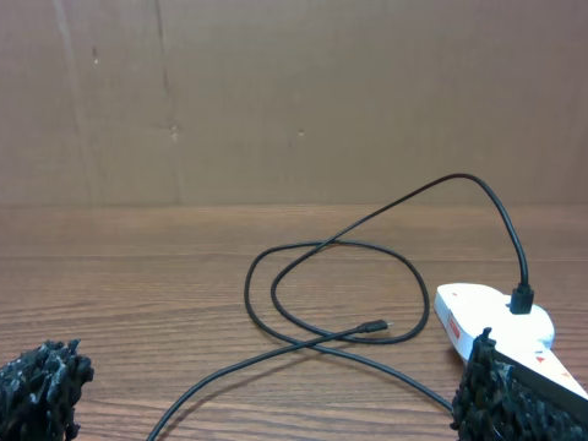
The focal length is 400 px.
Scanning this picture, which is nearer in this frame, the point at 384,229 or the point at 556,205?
the point at 384,229

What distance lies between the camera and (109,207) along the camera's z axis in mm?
625

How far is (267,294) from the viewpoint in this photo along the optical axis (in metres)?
0.420

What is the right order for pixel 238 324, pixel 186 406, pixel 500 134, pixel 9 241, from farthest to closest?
pixel 500 134
pixel 9 241
pixel 238 324
pixel 186 406

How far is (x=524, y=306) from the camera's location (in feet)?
0.974

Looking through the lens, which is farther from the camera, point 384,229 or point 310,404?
point 384,229

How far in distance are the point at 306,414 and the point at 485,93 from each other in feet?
1.634

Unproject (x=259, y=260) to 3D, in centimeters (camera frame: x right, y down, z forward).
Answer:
(-4.3, 4.8, 48.1)

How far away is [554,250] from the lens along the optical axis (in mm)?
506

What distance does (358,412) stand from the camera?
29.3cm

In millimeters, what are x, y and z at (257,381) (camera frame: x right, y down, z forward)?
(-29, 129, 317)

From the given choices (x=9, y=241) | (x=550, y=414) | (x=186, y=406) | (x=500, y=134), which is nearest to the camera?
(x=550, y=414)

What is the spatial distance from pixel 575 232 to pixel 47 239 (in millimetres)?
719

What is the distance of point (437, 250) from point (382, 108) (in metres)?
0.218

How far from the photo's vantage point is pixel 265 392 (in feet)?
1.009

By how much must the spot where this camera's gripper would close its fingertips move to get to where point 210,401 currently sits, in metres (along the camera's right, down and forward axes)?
(-0.059, 0.103, 0.205)

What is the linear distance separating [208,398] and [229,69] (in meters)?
0.432

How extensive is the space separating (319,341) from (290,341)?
2.5 cm

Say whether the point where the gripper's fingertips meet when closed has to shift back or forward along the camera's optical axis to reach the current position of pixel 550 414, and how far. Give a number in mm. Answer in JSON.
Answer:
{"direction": "back", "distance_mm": 27}

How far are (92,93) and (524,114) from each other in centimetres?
62.7

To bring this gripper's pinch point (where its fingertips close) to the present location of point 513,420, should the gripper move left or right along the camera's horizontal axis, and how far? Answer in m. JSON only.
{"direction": "right", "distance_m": 0.048}

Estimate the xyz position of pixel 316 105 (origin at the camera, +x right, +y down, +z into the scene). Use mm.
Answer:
(32, -165, 575)

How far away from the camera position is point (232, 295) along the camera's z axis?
1.369 feet

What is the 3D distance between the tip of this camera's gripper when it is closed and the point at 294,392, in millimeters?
235

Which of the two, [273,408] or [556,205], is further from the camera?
[556,205]

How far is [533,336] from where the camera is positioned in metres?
0.293

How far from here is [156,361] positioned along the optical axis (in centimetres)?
33.3
